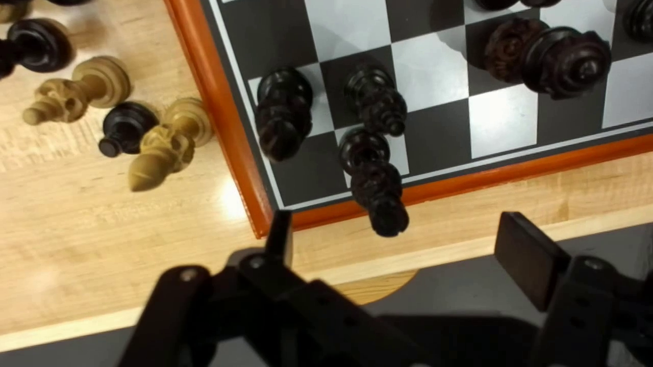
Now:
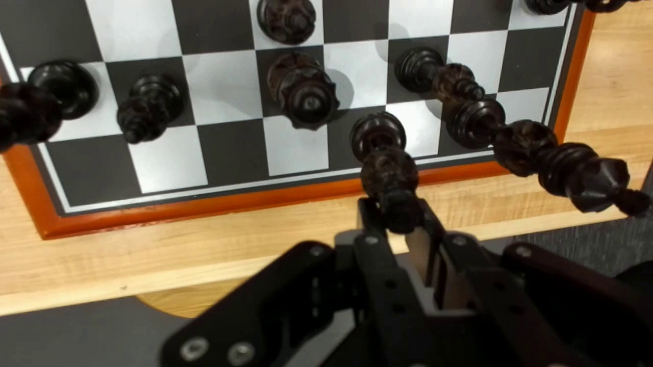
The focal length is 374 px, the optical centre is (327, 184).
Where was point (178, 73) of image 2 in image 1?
[384, 62]
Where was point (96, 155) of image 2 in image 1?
[307, 154]
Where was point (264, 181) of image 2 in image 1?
[466, 164]
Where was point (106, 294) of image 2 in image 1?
hidden
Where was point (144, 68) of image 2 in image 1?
[353, 63]
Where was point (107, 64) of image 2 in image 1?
[321, 64]
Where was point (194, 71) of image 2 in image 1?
[401, 57]
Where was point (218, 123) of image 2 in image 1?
[424, 108]
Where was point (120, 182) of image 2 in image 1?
[326, 179]
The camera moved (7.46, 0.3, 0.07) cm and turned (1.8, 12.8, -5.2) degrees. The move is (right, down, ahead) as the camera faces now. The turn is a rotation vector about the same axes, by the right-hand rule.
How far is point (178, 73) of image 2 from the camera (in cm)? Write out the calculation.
In image 1: (384, 62)
Lens distortion: small
Without the rotation = (384, 62) rotated by (-1.8, -12.8, 5.2) degrees = (310, 78)
Parallax in x = 310 - 178 = 132 px
Pixels from centre = 310 - 327 = -17 px
Depth = (focal length × move right - pixels from centre × move ahead) / parallax = (374 × 7.46 - (-17) × 0.07) / 132 = (2790.04 - (-1.19)) / 132 = 2791.23 / 132 = 21.1 cm
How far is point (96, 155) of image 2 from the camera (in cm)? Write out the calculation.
In image 1: (307, 154)
Lens distortion: small
Without the rotation = (307, 154) rotated by (-1.8, -12.8, 5.2) degrees = (223, 159)
Parallax in x = 223 - 96 = 127 px
Pixels from centre = 223 - 327 = -104 px
Depth = (focal length × move right - pixels from centre × move ahead) / parallax = (374 × 7.46 - (-104) × 0.07) / 127 = (2790.04 - (-7.28)) / 127 = 2797.32 / 127 = 22.0 cm
